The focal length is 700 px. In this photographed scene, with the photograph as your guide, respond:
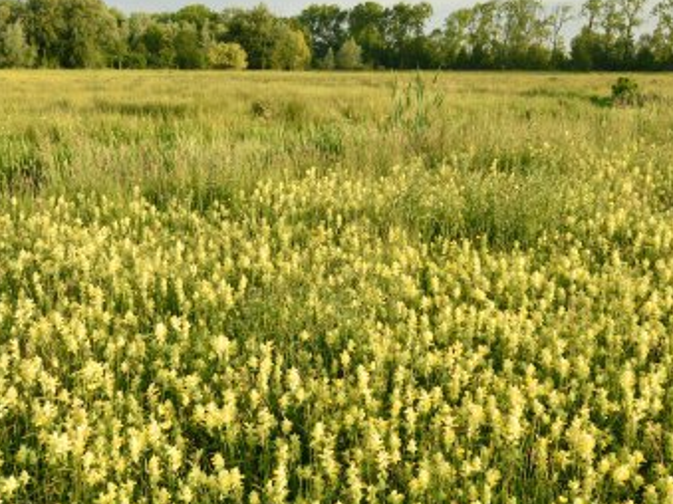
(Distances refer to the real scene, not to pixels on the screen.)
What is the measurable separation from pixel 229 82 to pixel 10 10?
5353 cm

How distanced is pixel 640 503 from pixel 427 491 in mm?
898

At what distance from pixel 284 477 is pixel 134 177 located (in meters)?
5.62

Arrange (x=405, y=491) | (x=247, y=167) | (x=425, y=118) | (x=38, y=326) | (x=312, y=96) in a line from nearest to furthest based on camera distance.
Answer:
1. (x=405, y=491)
2. (x=38, y=326)
3. (x=247, y=167)
4. (x=425, y=118)
5. (x=312, y=96)

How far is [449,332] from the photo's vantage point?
13.0 feet

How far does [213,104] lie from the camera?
66.4 feet

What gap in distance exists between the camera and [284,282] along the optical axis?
434 centimetres

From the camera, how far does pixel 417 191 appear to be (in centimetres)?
670

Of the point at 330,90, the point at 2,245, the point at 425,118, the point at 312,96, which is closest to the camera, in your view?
the point at 2,245

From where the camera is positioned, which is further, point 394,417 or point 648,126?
point 648,126

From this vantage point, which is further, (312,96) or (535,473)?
(312,96)

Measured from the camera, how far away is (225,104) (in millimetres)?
20252

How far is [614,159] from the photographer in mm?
8692

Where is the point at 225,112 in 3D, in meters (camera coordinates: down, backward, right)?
(-3.72, -17.97, -3.00)

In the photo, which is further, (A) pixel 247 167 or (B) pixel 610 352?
(A) pixel 247 167

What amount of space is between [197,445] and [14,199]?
13.5 ft

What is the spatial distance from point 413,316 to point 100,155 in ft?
19.6

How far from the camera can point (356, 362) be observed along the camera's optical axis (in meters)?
3.65

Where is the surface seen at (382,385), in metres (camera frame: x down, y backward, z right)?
(0.60, -3.32, 0.18)

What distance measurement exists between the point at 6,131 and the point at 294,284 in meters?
11.0

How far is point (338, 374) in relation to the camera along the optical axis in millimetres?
3611

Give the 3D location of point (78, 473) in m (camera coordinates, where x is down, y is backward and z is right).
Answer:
(0.81, -2.54, -0.97)

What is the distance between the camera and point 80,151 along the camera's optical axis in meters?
8.67
